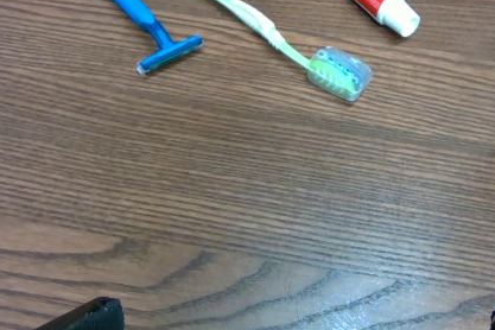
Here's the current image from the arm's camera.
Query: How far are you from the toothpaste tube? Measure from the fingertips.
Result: 23.1 centimeters
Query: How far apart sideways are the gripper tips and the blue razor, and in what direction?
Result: left by 7.8 centimeters
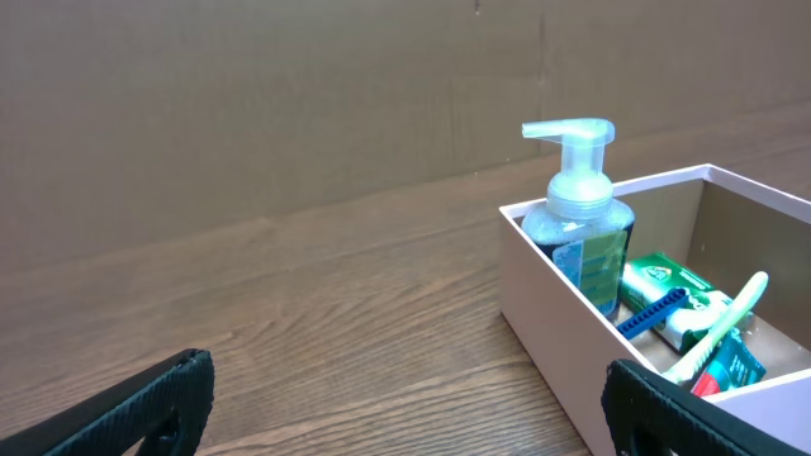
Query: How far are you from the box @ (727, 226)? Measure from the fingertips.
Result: 35.3 centimeters
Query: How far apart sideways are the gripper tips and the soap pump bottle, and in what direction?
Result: right by 11.7 centimeters
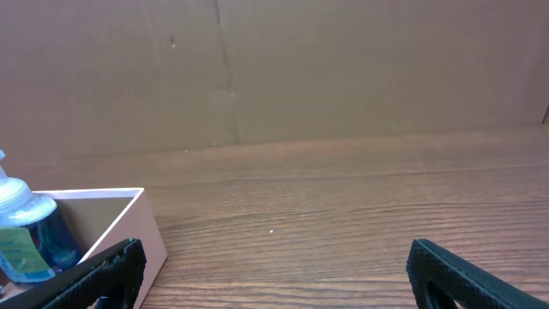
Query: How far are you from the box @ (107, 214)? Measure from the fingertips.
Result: 30.0 centimeters
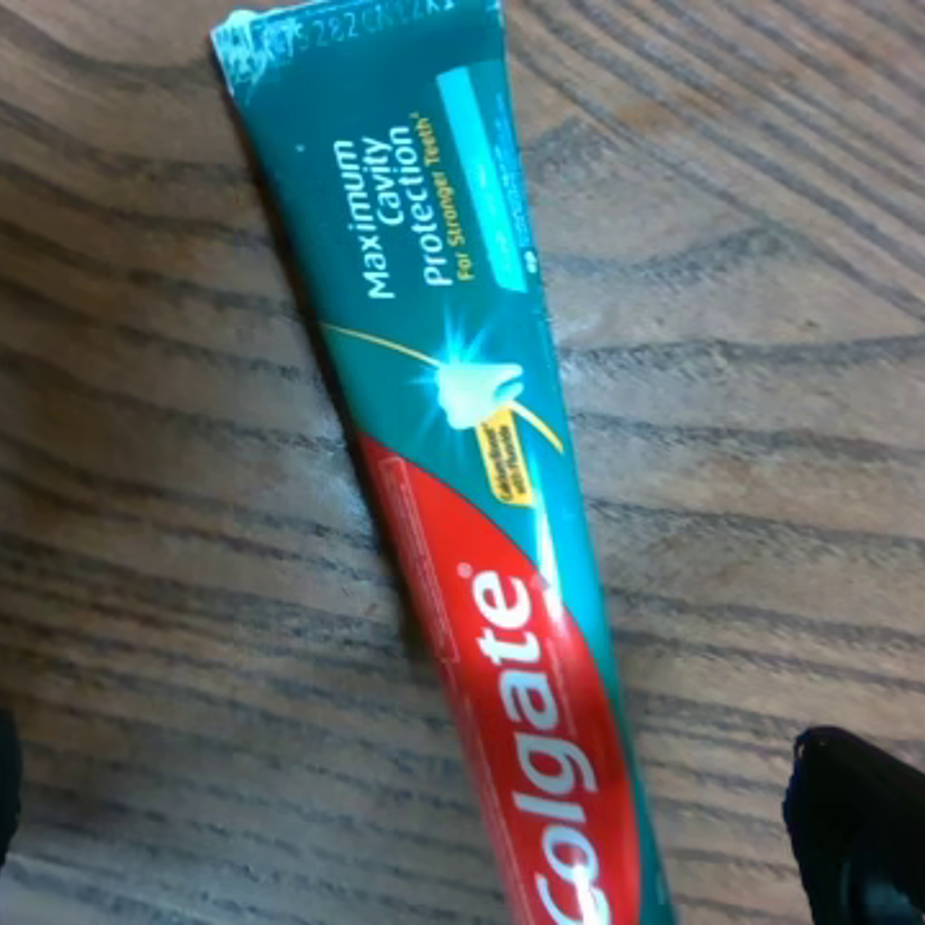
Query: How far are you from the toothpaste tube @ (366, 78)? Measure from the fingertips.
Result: 7.9 centimeters
